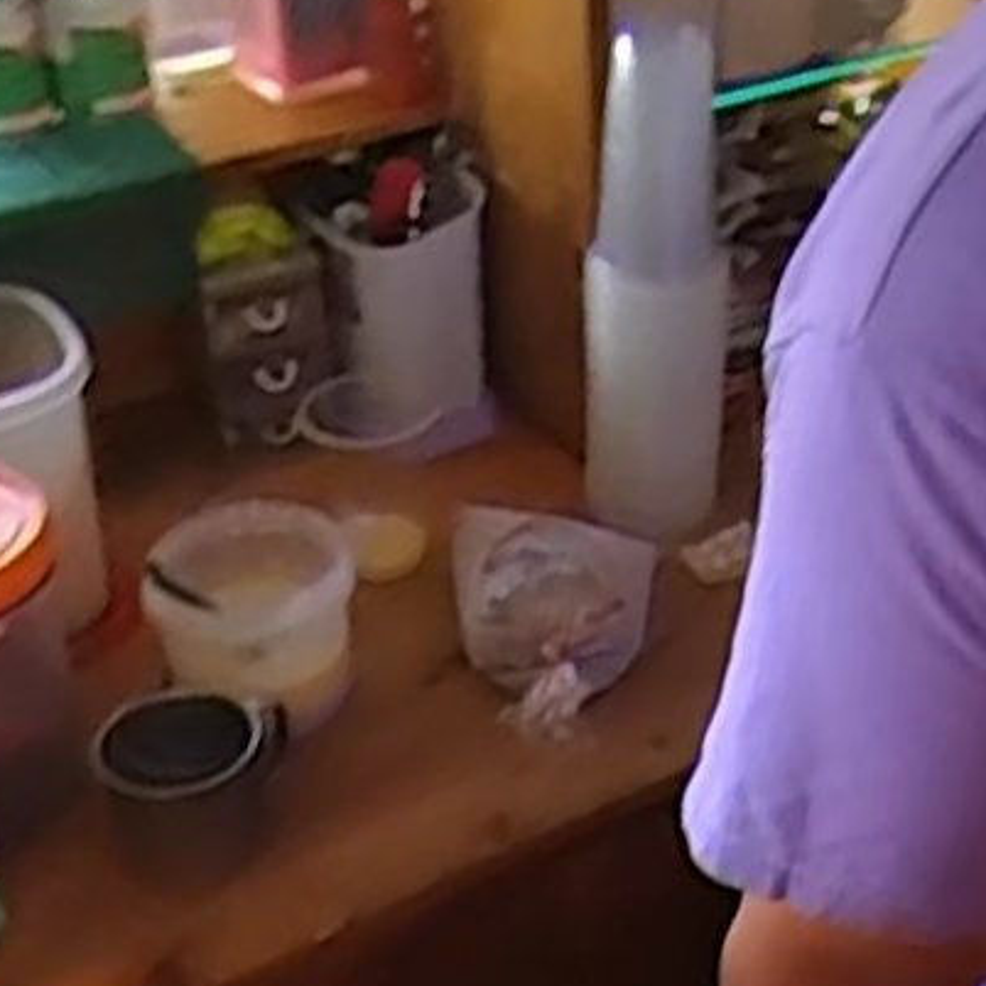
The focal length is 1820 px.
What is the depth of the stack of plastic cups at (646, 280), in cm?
117.1
